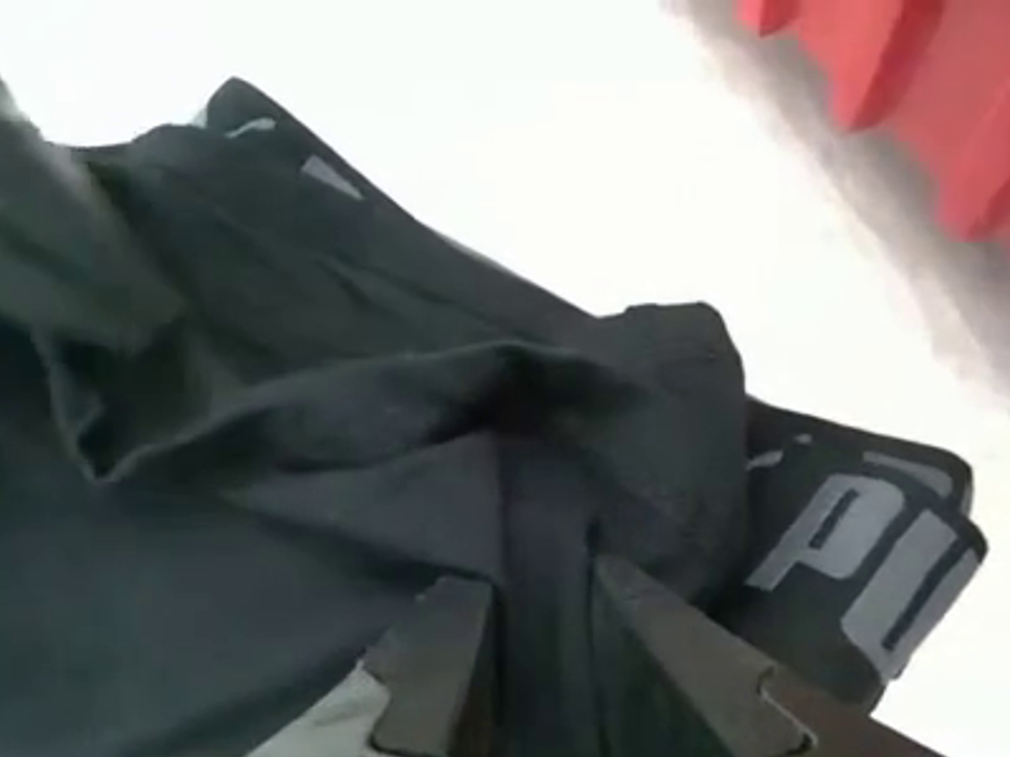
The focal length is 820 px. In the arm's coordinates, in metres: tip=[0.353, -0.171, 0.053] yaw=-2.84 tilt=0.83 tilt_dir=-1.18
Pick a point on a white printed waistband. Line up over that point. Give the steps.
White printed waistband: at (859, 569)
Going straight down, the gripper lands at: (538, 608)
Error right in the picture ≈ 0.046 m
Error up in the picture ≈ 0.006 m
Picture right, in the arm's axes = (cos(yaw), sin(yaw)) = (cos(-2.84), sin(-2.84)) = (-0.955, -0.297)
Picture up, in the arm's axes = (-sin(yaw), cos(yaw)) = (0.297, -0.955)
Move = error right * picture right + error up * picture up = 0.046 * (-0.955, -0.297) + 0.006 * (0.297, -0.955) = (-0.042, -0.019) m
Target = tip + move = (0.353, -0.171) + (-0.042, -0.019) = (0.311, -0.190) m
Length of the move = sqrt((-0.042)^2 + (-0.019)^2) = 0.046 m
Lined up before moving (within 0.02 m)? 0.046 >= 0.02, so no
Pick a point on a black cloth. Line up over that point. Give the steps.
Black cloth: at (546, 569)
Going straight down, the gripper lands at: (538, 608)
Error right in the picture ≈ 0.001 m
Error up in the picture ≈ 0.005 m
Picture right, in the arm's axes = (cos(yaw), sin(yaw)) = (cos(-2.84), sin(-2.84)) = (-0.955, -0.297)
Picture up, in the arm's axes = (-sin(yaw), cos(yaw)) = (0.297, -0.955)
Move = error right * picture right + error up * picture up = 0.001 * (-0.955, -0.297) + 0.005 * (0.297, -0.955) = (0.001, -0.005) m
Target = tip + move = (0.353, -0.171) + (0.001, -0.005) = (0.354, -0.176) m
Length of the move = sqrt(0.001^2 + (-0.005)^2) = 0.005 m
Lined up before moving (within 0.02 m)? 0.005 < 0.02, so yes
